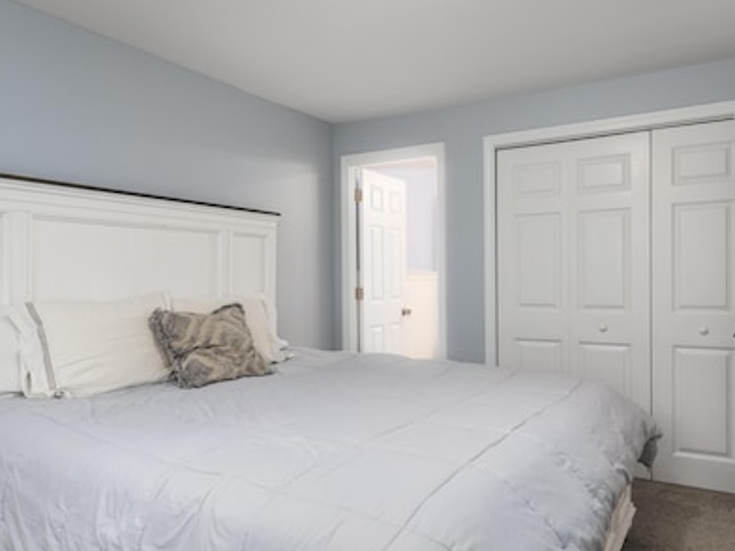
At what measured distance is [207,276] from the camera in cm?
328

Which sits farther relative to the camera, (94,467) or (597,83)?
(597,83)

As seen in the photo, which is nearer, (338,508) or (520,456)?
(338,508)

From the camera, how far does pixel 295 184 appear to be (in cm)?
412

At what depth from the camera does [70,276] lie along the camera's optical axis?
264 centimetres

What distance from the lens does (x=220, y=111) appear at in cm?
352

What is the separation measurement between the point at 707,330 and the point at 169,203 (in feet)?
10.1

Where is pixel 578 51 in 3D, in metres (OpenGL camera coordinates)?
(1.12, 1.18, -3.05)

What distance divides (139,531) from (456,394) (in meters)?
1.20

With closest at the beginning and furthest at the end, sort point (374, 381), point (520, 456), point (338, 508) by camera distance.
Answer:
point (338, 508), point (520, 456), point (374, 381)

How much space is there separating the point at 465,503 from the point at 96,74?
108 inches

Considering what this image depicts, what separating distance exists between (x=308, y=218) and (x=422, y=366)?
184 centimetres

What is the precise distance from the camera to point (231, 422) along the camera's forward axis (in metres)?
1.74

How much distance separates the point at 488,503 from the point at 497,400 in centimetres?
87

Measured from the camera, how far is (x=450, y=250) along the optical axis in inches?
156

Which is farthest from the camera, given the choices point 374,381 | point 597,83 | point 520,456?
point 597,83

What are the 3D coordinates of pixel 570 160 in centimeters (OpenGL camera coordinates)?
(129, 73, -361)

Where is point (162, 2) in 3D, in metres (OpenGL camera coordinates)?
(-0.89, 1.18, -2.56)

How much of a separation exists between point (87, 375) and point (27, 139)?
3.73 feet

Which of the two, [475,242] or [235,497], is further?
[475,242]

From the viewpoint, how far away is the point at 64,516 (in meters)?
1.39

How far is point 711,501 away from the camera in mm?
2937

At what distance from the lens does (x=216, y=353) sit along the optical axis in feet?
8.36
